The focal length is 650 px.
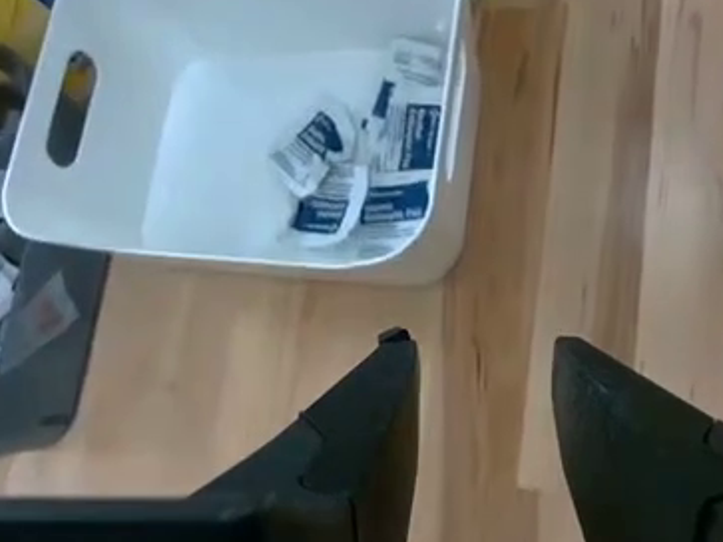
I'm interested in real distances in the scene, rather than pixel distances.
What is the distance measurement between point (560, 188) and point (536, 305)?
0.184ft

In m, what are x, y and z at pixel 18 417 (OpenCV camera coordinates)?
(-0.160, 0.069, 0.324)

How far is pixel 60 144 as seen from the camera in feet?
1.044

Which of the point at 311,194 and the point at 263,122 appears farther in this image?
the point at 263,122

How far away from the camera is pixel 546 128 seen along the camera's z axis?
298mm

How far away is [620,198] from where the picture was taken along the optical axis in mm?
278

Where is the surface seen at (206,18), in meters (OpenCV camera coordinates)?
(-0.079, -0.131, 0.343)

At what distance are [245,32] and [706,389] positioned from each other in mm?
283

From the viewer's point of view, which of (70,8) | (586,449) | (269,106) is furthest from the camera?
(269,106)

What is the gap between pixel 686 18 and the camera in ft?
0.935

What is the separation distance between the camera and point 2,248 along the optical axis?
0.391 meters

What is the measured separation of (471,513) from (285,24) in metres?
0.252

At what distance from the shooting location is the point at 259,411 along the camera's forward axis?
1.052 ft

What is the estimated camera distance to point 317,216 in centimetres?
31.7

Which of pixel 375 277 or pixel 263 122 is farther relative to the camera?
pixel 263 122

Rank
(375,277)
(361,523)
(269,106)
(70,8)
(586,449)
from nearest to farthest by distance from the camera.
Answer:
(361,523) → (586,449) → (375,277) → (70,8) → (269,106)

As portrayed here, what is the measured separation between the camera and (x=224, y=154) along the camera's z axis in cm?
35.6

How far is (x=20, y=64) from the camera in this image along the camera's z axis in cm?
33.3

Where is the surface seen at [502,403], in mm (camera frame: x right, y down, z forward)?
(62, 58, 278)

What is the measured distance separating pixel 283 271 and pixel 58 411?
14.3 cm

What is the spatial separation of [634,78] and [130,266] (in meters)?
0.278

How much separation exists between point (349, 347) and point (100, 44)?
19.3cm
